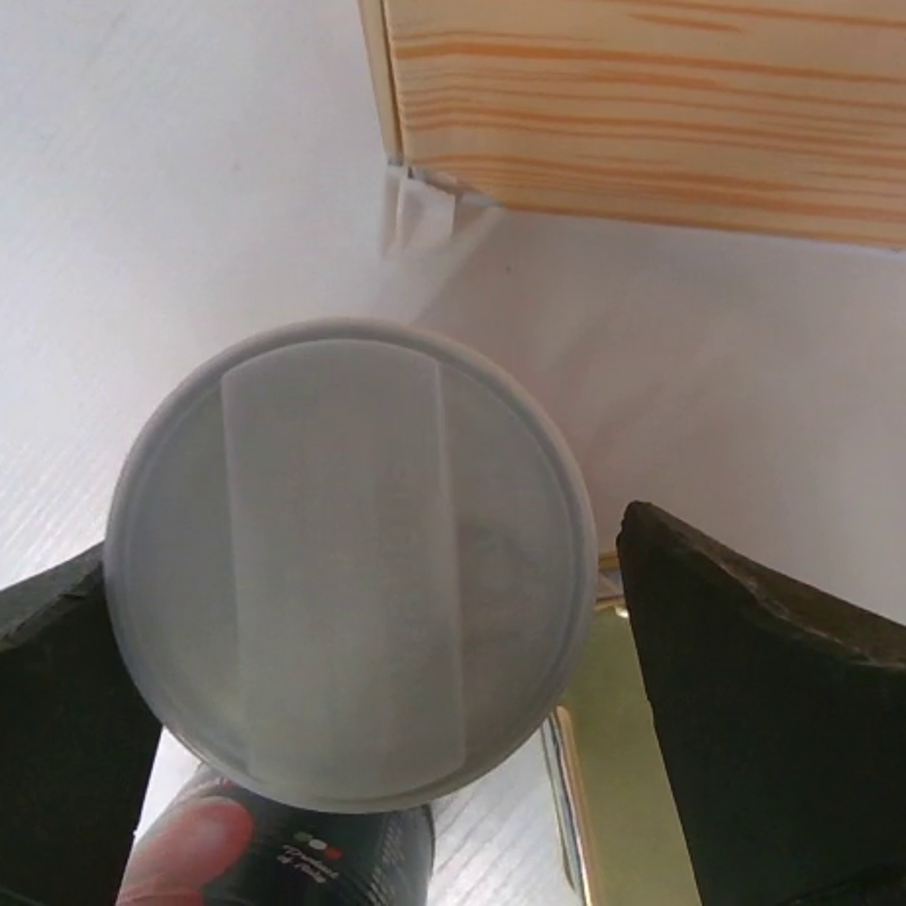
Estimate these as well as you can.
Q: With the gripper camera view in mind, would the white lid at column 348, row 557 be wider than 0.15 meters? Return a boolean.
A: False
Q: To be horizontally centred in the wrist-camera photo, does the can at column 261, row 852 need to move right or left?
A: Right.
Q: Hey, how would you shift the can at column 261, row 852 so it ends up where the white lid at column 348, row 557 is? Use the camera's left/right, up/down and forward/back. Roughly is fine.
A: Right by 0.02 meters / up by 0.06 meters / back by 0.05 meters.
